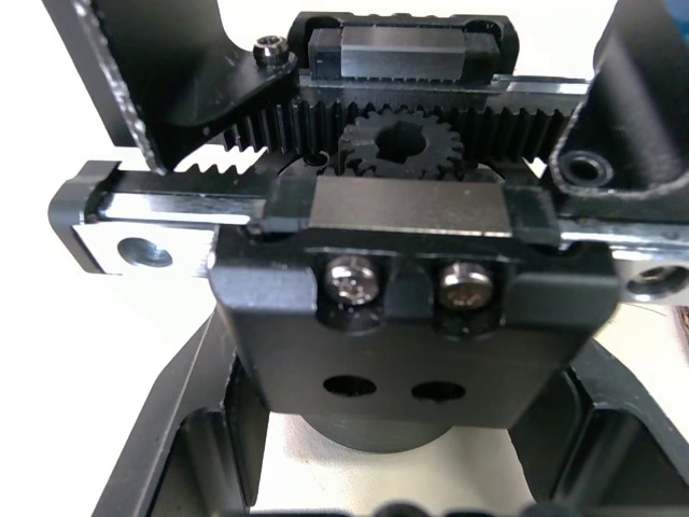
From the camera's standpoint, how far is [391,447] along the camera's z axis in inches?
3.49

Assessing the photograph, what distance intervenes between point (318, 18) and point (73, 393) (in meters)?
0.097

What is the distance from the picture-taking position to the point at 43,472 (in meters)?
0.088

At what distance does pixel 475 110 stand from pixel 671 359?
0.278 ft

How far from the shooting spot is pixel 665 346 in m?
0.104

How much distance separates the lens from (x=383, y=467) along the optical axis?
0.294 feet

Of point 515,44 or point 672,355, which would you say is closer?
point 515,44

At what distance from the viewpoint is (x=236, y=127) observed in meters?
0.069

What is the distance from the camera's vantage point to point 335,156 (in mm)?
71

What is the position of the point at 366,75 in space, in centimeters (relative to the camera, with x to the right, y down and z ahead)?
(0.5, -2.9, 6.9)

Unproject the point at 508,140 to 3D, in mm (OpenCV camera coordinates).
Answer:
(27, -18, 68)

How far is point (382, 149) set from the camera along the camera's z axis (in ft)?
0.206

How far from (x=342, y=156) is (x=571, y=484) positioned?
0.061 m

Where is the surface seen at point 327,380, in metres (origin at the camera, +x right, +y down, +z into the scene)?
(-0.002, 0.018, 0.058)

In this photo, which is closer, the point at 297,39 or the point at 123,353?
the point at 297,39

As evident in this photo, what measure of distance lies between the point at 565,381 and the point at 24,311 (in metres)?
0.126

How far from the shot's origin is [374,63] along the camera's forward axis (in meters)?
0.068

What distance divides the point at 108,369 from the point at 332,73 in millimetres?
85

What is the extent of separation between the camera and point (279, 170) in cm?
7.0

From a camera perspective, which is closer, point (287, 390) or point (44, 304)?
point (287, 390)
